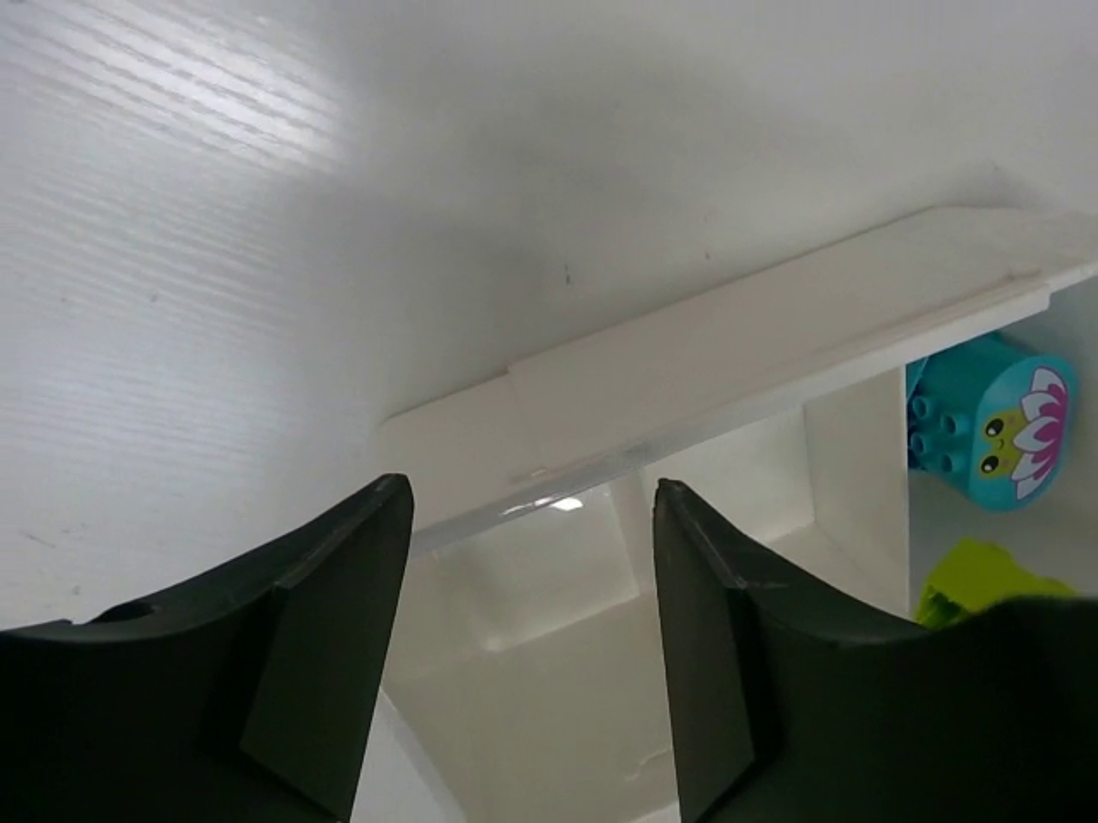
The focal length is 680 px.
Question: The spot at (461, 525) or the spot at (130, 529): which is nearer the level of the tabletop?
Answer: the spot at (130, 529)

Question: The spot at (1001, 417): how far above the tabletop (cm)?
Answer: 6 centimeters

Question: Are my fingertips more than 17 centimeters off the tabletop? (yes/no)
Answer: no

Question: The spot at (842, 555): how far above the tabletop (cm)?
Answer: 3 centimeters

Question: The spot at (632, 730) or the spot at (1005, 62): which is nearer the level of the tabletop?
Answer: the spot at (1005, 62)

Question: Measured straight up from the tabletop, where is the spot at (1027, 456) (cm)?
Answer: 6 centimeters

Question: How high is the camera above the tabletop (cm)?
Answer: 22 centimeters

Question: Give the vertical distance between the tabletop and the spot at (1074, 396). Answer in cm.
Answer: 5 centimeters

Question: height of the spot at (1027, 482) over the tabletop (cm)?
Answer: 6 centimeters

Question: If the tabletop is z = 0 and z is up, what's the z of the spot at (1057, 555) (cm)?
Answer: 7 centimeters

